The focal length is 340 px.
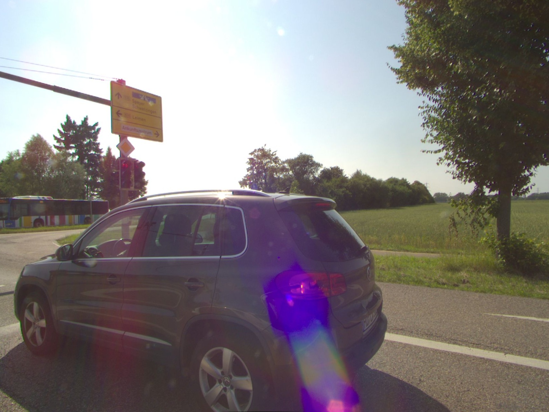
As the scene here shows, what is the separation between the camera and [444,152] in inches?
371

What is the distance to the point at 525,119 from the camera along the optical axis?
759 cm

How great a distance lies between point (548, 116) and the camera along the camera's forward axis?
7855mm

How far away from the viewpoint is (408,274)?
8088 mm

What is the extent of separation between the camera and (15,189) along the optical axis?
40.4 meters

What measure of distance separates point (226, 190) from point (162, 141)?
13706 millimetres

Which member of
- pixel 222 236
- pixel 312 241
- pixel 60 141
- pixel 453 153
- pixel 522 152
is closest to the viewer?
pixel 312 241

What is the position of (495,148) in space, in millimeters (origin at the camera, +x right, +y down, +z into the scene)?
(4819, -1195, 7615)

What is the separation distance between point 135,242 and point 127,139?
484 inches

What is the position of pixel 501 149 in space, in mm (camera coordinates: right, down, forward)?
(4924, -1175, 7585)

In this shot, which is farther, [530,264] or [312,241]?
[530,264]

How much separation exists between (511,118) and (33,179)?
164ft

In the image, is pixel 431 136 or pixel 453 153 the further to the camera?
pixel 431 136

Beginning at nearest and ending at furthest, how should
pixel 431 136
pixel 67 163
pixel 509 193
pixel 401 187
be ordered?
1. pixel 509 193
2. pixel 431 136
3. pixel 67 163
4. pixel 401 187

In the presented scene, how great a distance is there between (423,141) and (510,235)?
305 centimetres

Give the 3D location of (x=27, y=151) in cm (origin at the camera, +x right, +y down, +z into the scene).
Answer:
(-3081, -645, 4076)

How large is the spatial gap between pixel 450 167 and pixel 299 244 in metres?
8.54

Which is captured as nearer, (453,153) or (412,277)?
(412,277)

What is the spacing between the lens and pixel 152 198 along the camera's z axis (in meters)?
3.00

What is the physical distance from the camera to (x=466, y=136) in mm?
8233

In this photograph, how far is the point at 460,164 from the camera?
8.69 metres

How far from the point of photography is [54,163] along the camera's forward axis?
43406mm

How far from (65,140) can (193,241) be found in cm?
6694
